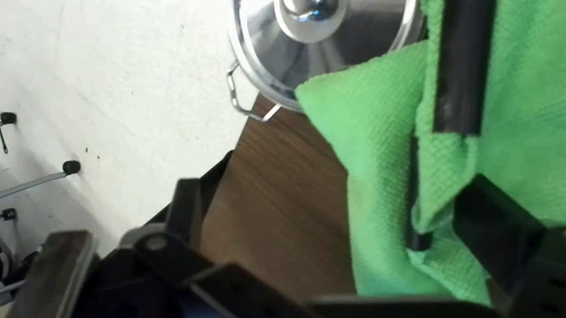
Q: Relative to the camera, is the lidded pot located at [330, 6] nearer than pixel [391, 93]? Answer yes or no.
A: No.
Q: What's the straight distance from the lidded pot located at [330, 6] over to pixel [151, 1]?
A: 133.0 centimetres.
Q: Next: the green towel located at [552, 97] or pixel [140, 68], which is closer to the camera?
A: The green towel located at [552, 97].
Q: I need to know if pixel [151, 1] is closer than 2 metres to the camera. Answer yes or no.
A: Yes.
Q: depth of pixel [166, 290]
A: 10.0 centimetres.
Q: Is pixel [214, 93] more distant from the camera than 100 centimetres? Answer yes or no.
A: Yes.
